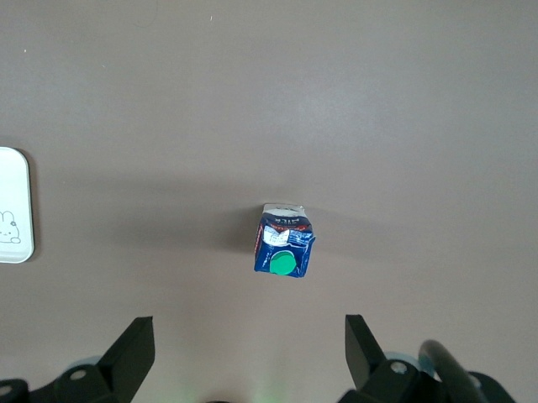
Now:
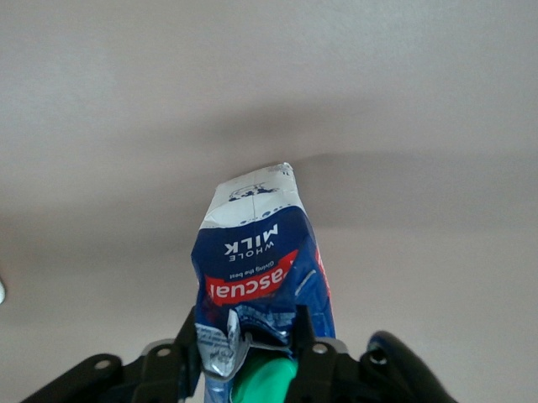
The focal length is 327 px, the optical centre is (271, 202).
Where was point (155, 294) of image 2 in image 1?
[160, 272]
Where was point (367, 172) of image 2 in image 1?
[318, 216]
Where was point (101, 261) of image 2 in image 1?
[128, 240]
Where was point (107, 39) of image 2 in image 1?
[192, 108]
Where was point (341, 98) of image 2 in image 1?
[312, 173]
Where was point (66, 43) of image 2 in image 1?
[167, 103]
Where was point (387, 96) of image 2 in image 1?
[335, 178]
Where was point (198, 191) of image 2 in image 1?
[217, 206]
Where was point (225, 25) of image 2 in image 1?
[262, 121]
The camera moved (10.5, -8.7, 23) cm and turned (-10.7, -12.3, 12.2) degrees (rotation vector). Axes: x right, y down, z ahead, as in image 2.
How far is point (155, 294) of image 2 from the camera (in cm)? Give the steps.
Same point in image 1: (160, 272)
Lens distortion: small
Corrected for the turn = (160, 272) rotated by (10.7, 12.3, -12.2) degrees = (245, 222)
Disparity in x = 245 − 155 = 90 px
Pixels from centre = 245 − 271 = -26 px
Depth = (focal length × move right − pixels from centre × move ahead) ÷ disparity = (327 × 10.5 − (-26) × 23) ÷ 90 = (3433.5 − (-598)) ÷ 90 = 4031.5 ÷ 90 = 44.8 cm
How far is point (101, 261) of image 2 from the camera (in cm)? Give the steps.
Same point in image 1: (128, 240)
Lens distortion: small
Corrected for the turn = (128, 240) rotated by (10.7, 12.3, -12.2) degrees = (210, 199)
Disparity in x = 210 − 101 = 109 px
Pixels from centre = 210 − 271 = -61 px
Depth = (focal length × move right − pixels from centre × move ahead) ÷ disparity = (327 × 10.5 − (-61) × 23) ÷ 109 = (3433.5 − (-1403)) ÷ 109 = 4836.5 ÷ 109 = 44.4 cm
